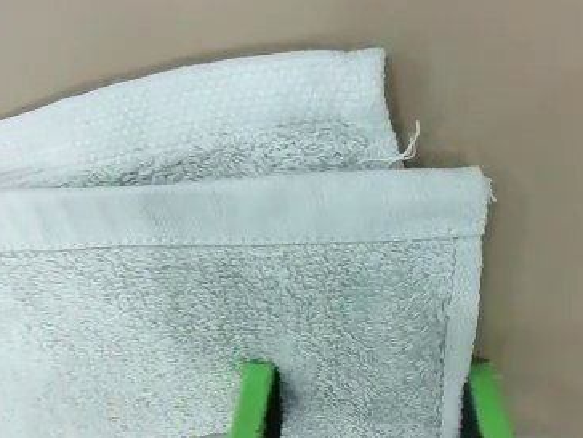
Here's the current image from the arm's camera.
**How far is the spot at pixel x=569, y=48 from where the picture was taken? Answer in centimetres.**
11.1

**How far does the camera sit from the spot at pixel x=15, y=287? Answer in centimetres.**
15.9

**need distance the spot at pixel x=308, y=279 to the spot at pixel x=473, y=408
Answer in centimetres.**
4.9

